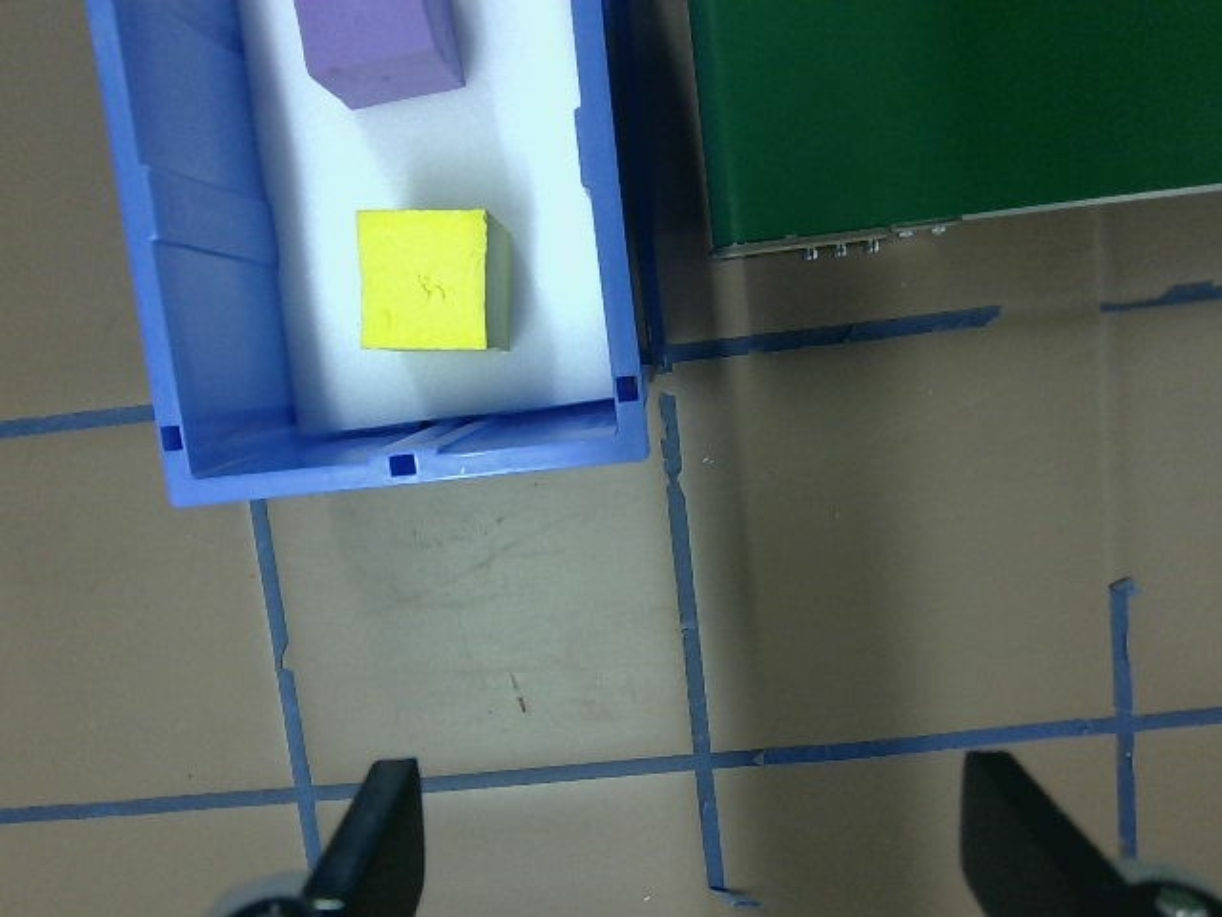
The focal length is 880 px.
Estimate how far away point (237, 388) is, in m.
0.419
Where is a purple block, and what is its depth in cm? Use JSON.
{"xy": [380, 44], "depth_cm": 40.0}
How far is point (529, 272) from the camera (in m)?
0.455
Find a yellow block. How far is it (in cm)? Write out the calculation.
Pixel: (422, 279)
Edges: (361, 279), (510, 279)
Apparent size = 510 - 361 = 149 px
Actual size ~ 7.3 cm
Depth = focal length * actual size / apparent size = 880 * 7.3 / 149 = 43.1 cm
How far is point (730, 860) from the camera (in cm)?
53.0
